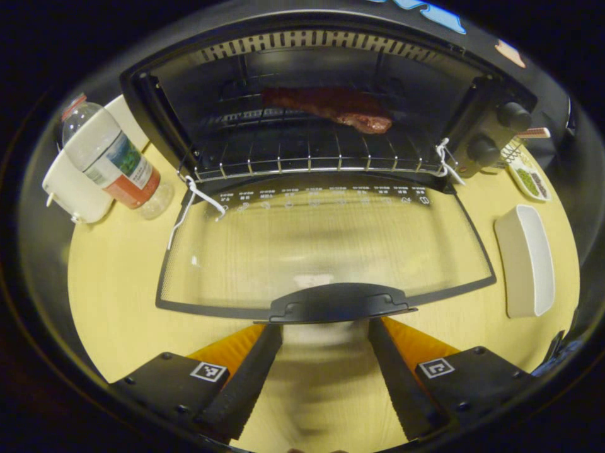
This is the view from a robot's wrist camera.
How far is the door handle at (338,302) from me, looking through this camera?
around 0.107 m
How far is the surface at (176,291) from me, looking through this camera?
around 0.166 m
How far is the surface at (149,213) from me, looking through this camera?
around 0.196 m
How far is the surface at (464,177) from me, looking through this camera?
around 0.180 m
